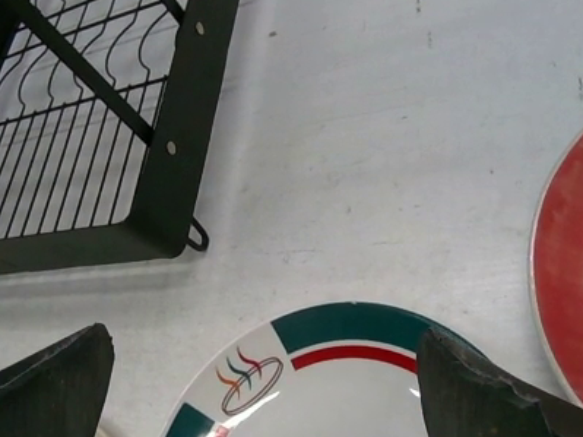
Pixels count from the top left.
Input: Suppose a toy car drives from the rack at pixel (x=54, y=154) straight to the photo's right side. Does it have to cross the middle of the photo?
Options: yes | no
Output: yes
Input: Which vertical rule-of-thirds line is the rack at pixel (x=54, y=154) nearer to: left or right?
Options: right | left
Output: left
